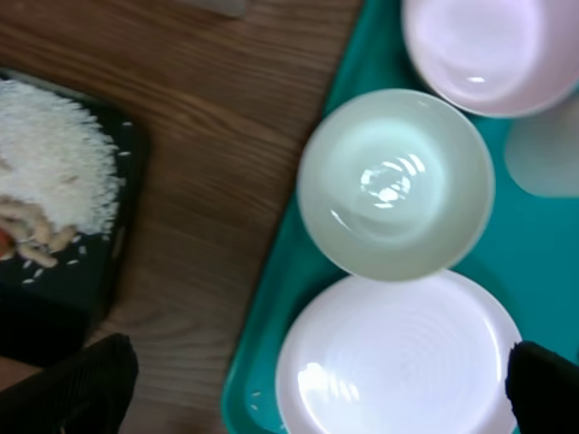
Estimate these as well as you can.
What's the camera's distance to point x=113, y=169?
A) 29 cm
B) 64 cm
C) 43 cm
A
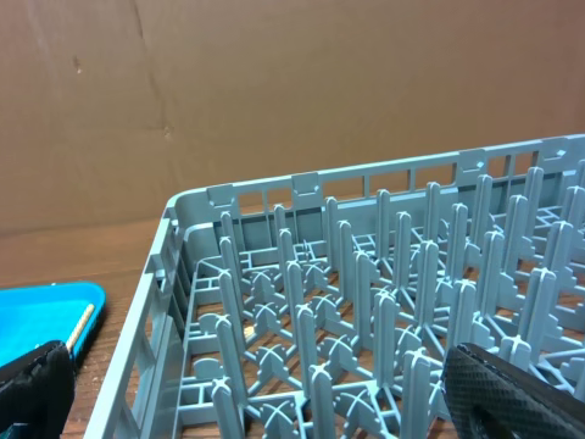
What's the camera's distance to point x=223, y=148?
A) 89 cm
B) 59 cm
B
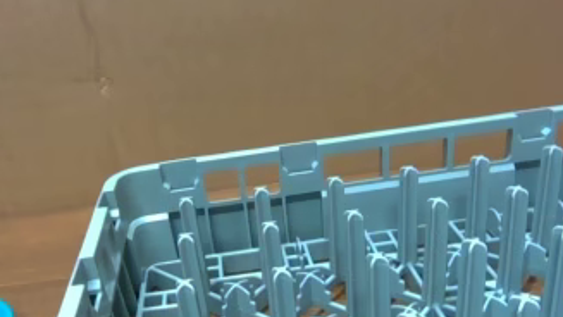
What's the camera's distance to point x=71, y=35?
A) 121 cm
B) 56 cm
B
